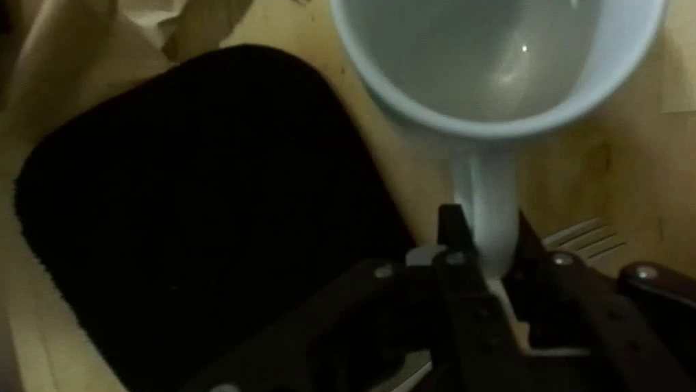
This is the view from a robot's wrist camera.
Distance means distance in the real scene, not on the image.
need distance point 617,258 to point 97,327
I get 25.1 cm.
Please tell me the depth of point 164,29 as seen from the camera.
About 20.2 cm from the camera.
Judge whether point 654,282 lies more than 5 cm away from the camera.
yes
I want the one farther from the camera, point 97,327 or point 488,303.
It would be point 97,327.
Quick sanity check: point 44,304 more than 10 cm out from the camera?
yes
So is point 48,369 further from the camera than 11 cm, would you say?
yes
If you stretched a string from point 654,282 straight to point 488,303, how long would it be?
Best guess: 4.4 cm.
